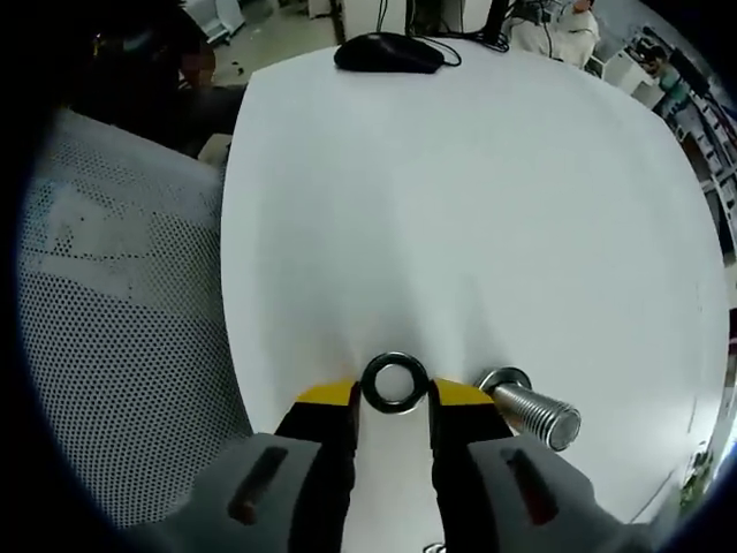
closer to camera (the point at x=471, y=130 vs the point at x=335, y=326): the point at x=335, y=326
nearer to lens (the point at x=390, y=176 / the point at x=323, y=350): the point at x=323, y=350
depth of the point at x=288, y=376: 12.6 centimetres
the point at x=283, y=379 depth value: 12.6 centimetres
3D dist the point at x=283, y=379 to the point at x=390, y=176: 14.5 centimetres
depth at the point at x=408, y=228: 14.4 centimetres
